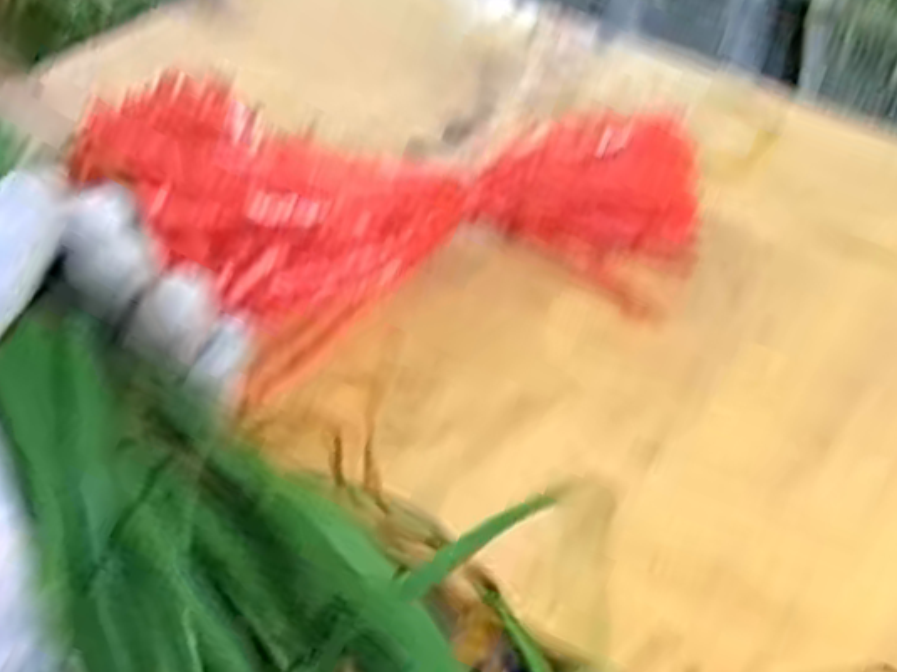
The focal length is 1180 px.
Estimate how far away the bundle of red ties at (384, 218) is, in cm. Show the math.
Endpoints: (68, 168), (697, 218)
Real size ~ 32.7 cm
Apparent size = sqrt((697 - 68)**2 + (218 - 168)**2) = 631 px
Distance = focal length * real size / apparent size = 1180 * 32.7 / 631 = 61.2 cm
